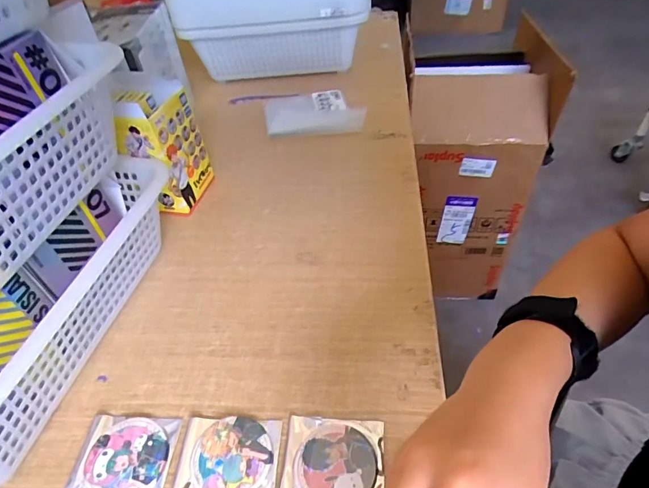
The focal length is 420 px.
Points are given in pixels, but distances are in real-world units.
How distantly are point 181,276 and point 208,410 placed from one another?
17.2cm

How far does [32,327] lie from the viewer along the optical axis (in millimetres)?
378

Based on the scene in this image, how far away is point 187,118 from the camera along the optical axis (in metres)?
0.53

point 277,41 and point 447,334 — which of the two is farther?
point 447,334

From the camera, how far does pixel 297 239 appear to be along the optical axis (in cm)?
52.0

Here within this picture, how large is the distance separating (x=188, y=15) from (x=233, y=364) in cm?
62.7

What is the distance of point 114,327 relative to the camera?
44.2cm

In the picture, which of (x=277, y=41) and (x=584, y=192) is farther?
(x=584, y=192)

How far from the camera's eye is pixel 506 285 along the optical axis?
128.1cm

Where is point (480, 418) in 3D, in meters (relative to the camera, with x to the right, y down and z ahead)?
(0.077, 0.087, 0.205)

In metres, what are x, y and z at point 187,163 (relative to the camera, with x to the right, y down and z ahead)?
(-0.176, -0.103, 0.541)

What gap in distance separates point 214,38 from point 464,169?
59.8 cm

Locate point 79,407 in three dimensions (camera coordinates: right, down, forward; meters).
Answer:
(-0.222, 0.148, 0.383)

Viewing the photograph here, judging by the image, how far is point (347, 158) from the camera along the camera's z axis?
61.6 cm

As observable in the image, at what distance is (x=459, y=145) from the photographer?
36.72 inches

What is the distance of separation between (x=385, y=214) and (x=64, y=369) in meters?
0.38

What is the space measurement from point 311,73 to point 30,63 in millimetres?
577

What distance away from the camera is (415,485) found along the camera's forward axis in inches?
7.35

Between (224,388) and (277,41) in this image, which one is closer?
(224,388)

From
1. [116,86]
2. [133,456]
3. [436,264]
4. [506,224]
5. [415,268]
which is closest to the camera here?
[133,456]

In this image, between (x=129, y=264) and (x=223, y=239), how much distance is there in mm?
122

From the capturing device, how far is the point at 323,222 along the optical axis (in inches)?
21.08

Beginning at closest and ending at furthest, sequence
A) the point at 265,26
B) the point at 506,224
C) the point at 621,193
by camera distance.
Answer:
the point at 265,26
the point at 506,224
the point at 621,193
